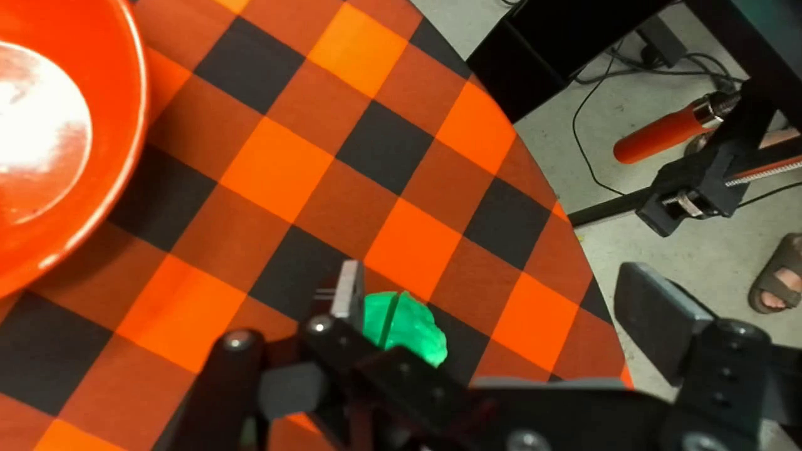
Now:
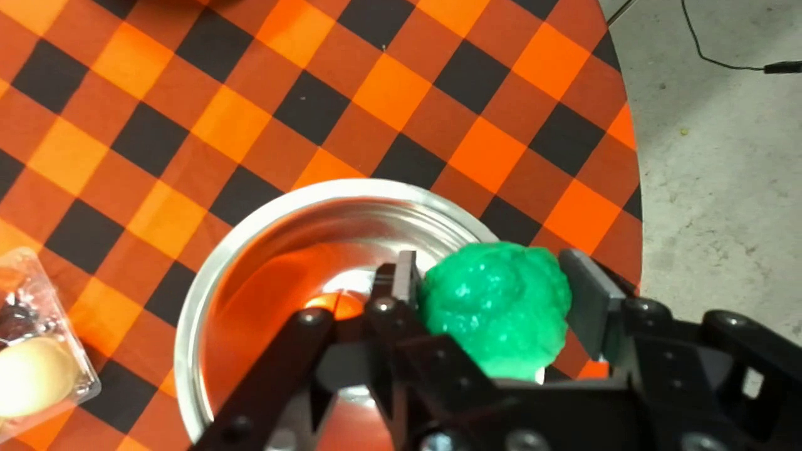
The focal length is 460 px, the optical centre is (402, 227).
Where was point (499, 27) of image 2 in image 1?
[469, 284]
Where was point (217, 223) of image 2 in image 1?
out of view
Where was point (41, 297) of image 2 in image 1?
out of view
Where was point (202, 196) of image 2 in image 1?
out of view
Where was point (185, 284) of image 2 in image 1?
out of view
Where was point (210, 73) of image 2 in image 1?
[34, 401]
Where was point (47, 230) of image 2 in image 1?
out of view
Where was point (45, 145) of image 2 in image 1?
out of view
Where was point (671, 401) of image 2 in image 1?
on the gripper
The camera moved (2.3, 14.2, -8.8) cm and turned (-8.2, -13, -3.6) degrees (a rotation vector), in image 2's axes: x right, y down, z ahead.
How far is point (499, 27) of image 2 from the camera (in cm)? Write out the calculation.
In image 1: (469, 284)
Lens distortion: small
With the camera's turn undone = (469, 284) rotated by (8.2, 13, 3.6) degrees = (578, 227)
Parallax in y = 227 - 27 = 200 px
Pixels from centre = 227 - 227 = 0 px
Depth = (focal length · move down - pixels from centre · move ahead) / parallax = (460 · 14.2 - 0 · (-8.8)) / 200 = (6532 - 0) / 200 = 6532 / 200 = 32.7 cm
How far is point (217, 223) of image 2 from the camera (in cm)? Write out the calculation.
In image 1: out of view, so can't triangulate
Depth by eye ≈ 32.3 cm
